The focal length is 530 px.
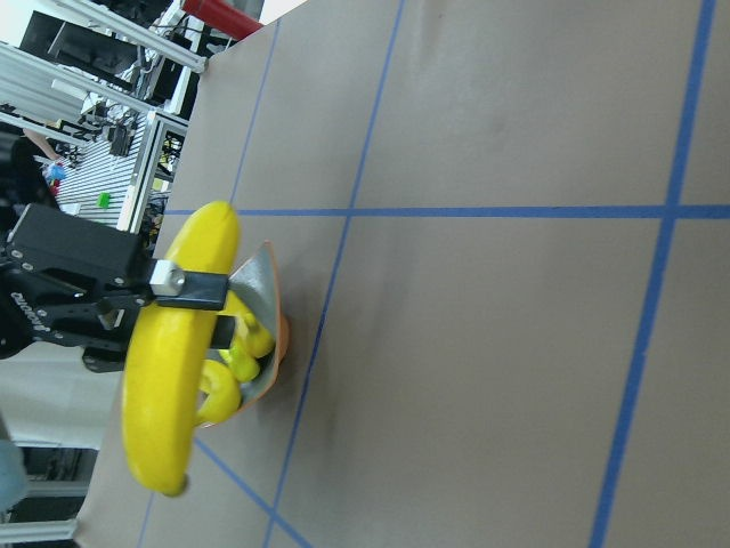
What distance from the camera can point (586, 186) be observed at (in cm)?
41.4

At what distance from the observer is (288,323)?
2.217ft

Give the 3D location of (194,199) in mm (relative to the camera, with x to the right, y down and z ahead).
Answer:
(-330, -141, 1015)

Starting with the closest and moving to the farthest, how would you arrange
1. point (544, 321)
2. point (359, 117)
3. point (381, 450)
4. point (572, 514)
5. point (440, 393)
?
point (572, 514) < point (544, 321) < point (440, 393) < point (381, 450) < point (359, 117)

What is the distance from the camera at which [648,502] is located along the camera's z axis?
331 mm

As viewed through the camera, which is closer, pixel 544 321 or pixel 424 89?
pixel 544 321

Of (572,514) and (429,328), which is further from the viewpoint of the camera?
(429,328)

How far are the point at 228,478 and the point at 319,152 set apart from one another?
0.453m

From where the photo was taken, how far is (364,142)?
2.119 feet

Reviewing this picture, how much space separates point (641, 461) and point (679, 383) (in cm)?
5.7

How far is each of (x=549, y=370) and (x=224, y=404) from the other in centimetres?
34.5

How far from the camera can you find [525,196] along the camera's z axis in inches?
17.89

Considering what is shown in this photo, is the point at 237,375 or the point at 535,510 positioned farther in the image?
the point at 237,375

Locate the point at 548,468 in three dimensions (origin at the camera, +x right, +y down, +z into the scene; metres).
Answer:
(0.134, 0.144, 0.384)

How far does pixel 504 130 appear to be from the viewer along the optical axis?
19.22 inches

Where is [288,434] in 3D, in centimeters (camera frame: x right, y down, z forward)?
(-9.2, 19.2, 62.3)

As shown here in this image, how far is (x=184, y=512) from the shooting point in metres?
0.763

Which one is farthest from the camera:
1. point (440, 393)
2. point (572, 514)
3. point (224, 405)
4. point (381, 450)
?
point (224, 405)

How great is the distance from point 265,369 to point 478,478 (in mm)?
272

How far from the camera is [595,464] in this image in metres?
0.360

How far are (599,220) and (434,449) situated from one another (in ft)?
0.774

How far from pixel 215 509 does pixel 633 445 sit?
559 mm

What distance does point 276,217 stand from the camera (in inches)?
29.99
